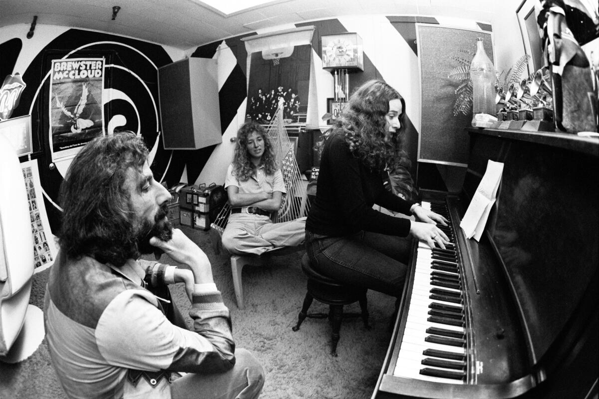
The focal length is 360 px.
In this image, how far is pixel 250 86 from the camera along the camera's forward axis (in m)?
3.88

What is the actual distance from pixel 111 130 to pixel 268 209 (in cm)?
205

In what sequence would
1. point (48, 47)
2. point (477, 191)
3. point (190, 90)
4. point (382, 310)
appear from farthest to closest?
point (190, 90) > point (48, 47) > point (382, 310) > point (477, 191)

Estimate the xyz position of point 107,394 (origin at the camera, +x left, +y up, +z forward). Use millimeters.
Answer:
(545, -552, 1028)

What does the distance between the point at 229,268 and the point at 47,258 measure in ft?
5.24

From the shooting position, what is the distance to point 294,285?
9.41 feet

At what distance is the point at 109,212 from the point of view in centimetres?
106

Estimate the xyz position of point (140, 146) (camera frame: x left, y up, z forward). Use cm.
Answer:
(53, 18, 120)

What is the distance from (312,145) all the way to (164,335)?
109 inches

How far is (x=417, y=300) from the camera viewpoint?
1201mm

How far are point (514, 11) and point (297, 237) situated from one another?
2021 millimetres

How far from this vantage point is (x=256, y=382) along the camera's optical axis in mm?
1248

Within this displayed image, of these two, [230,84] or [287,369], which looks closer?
[287,369]

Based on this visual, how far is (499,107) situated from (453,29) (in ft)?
2.51

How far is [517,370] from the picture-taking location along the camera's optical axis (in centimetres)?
83

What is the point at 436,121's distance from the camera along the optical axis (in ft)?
8.72

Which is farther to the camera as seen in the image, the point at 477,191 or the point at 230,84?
the point at 230,84

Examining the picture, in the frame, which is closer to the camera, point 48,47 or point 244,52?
point 48,47

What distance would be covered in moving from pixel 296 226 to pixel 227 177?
33.6 inches

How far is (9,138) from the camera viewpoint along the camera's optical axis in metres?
2.92

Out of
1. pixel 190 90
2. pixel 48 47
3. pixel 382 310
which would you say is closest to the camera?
pixel 382 310

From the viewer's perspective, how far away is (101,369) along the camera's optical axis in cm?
98

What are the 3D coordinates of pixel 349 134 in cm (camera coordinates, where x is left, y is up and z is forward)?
(-25, 32, 179)
